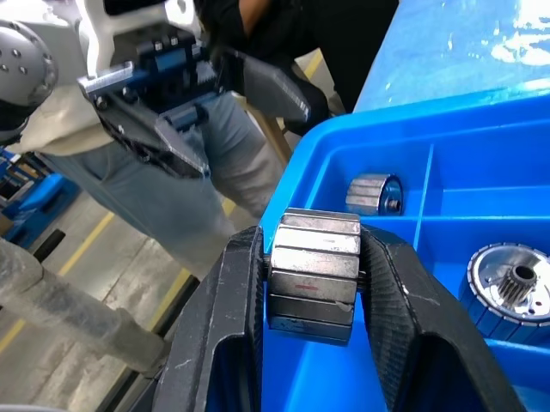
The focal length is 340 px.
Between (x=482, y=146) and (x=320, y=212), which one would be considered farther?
(x=482, y=146)

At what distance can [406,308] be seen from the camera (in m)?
0.064

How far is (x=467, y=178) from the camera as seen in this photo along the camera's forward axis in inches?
7.11

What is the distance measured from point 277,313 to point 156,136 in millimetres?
101

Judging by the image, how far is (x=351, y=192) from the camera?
0.187m

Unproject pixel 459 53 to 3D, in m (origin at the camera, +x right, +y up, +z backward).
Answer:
(0.169, 0.137, -0.303)

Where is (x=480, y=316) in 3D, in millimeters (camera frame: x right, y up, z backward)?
(84, -45, -135)

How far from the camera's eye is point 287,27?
86.7cm

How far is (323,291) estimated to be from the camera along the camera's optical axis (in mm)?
85

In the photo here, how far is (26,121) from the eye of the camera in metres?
0.257

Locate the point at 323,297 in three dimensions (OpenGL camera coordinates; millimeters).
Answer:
(13, -23, -85)

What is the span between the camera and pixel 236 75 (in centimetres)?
20.6

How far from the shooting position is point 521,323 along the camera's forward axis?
0.124 meters

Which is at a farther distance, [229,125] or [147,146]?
[229,125]

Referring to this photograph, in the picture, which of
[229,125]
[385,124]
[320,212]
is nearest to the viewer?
[320,212]

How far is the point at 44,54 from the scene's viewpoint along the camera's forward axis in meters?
0.214

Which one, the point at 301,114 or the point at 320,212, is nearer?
the point at 320,212

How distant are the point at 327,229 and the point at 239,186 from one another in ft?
2.248

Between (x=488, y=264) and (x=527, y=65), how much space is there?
20.0 cm

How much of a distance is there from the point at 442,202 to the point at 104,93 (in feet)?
0.612

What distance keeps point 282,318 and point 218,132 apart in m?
0.613

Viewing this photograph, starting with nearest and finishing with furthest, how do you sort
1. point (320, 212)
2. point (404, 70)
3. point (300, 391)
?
point (320, 212)
point (300, 391)
point (404, 70)
